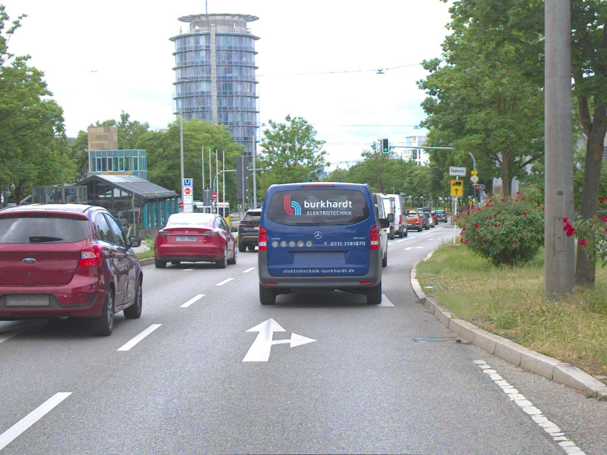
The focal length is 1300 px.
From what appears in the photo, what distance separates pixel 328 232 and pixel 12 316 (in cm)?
605

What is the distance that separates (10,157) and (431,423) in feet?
219

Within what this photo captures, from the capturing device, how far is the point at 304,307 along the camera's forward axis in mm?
19410

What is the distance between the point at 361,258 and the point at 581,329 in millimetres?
6535

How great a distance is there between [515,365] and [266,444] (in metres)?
4.34

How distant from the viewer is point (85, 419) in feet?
30.2

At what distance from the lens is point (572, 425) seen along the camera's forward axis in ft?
29.1

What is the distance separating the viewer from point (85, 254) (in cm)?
1412

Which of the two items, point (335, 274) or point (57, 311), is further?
point (335, 274)

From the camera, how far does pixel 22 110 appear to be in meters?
69.3

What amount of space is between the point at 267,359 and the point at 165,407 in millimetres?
3116

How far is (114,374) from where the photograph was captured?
1158 centimetres

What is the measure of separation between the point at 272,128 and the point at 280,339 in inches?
2576

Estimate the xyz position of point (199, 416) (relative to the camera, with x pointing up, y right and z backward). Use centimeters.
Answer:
(-134, -74, -929)

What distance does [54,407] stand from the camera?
9.73m

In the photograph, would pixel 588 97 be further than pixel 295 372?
Yes

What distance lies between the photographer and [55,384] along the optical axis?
11.0 metres

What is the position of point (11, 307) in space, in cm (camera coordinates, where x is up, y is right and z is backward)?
(-86, -315, -1410)

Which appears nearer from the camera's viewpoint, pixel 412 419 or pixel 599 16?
pixel 412 419

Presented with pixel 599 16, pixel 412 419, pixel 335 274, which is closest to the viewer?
pixel 412 419

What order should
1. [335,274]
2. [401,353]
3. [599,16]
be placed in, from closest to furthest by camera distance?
[401,353] → [599,16] → [335,274]

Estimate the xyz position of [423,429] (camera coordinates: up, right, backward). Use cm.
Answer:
(-137, 82, -886)

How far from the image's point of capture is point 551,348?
11946mm
